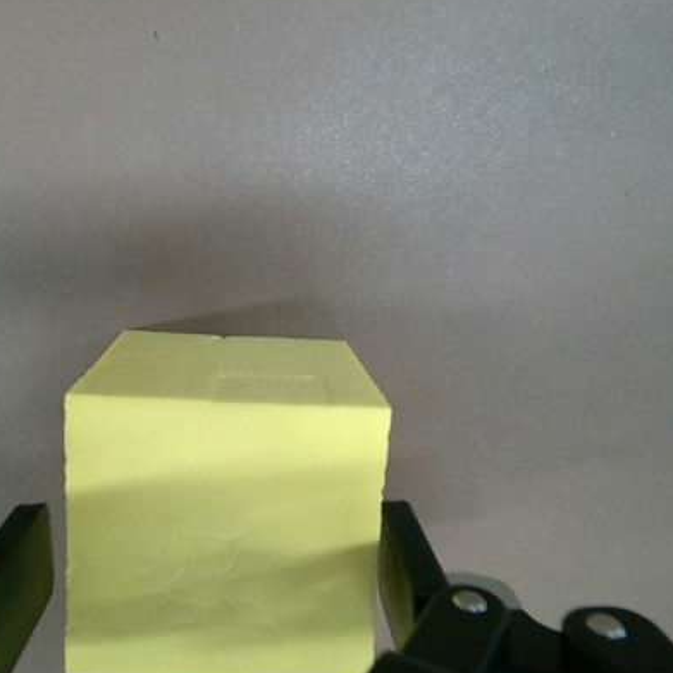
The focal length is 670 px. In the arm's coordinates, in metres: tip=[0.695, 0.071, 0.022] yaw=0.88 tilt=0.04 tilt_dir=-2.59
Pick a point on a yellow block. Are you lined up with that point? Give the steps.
Yellow block: at (224, 512)
Where the gripper would land: (213, 523)
Offset right in the picture ≈ 0.007 m
Offset up in the picture ≈ 0.019 m
Picture right, in the arm's axes = (cos(yaw), sin(yaw)) = (cos(0.88), sin(0.88)) = (0.637, 0.771)
Picture up, in the arm's axes = (-sin(yaw), cos(yaw)) = (-0.771, 0.637)
Move = offset right × picture right + offset up × picture up = 0.007 × (0.637, 0.771) + 0.019 × (-0.771, 0.637) = (-0.010, 0.017) m
Target = tip + move = (0.695, 0.071) + (-0.010, 0.017) = (0.685, 0.088) m
Length of the move = √((-0.010)² + 0.017²) = 0.01972 m
Lined up (within 0.02 m)? 0.01972 < 0.02, so yes
